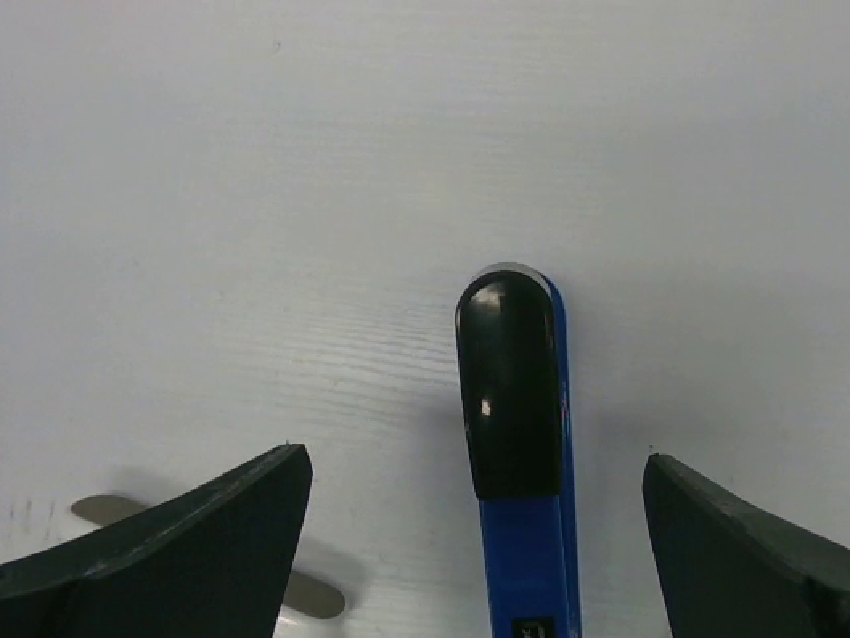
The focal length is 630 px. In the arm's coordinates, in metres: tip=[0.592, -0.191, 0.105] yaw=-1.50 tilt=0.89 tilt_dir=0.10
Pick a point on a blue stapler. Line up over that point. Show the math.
Blue stapler: at (510, 314)
Going straight down, the gripper lands at: (481, 454)
Offset right in the image ≈ 0.009 m
Offset up in the image ≈ 0.038 m
Image right, in the arm's axes = (cos(yaw), sin(yaw)) = (cos(-1.50), sin(-1.50)) = (0.071, -0.997)
Image up, in the arm's axes = (-sin(yaw), cos(yaw)) = (0.997, 0.071)
Move = offset right × image right + offset up × image up = 0.009 × (0.071, -0.997) + 0.038 × (0.997, 0.071) = (0.039, -0.006) m
Goal = tip + move = (0.592, -0.191) + (0.039, -0.006) = (0.631, -0.197) m
Distance to move = √(0.039² + (-0.006)²) = 0.039 m
Lined up already (within 0.02 m)? 0.039 ≥ 0.02, so no
